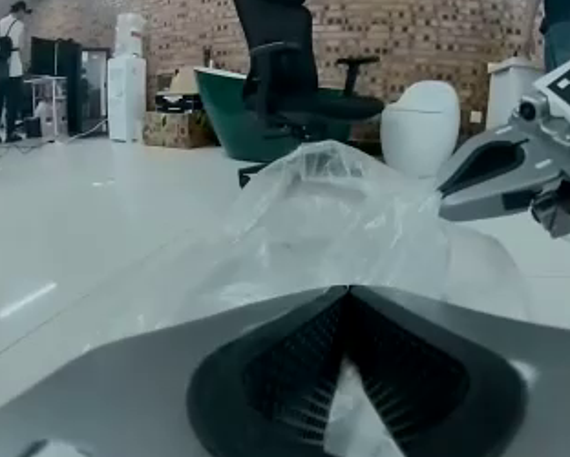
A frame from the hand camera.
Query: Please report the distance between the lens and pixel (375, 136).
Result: roughly 2.03 metres
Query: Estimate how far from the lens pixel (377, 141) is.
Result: roughly 2.05 metres
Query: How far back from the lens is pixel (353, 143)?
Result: roughly 2.13 metres
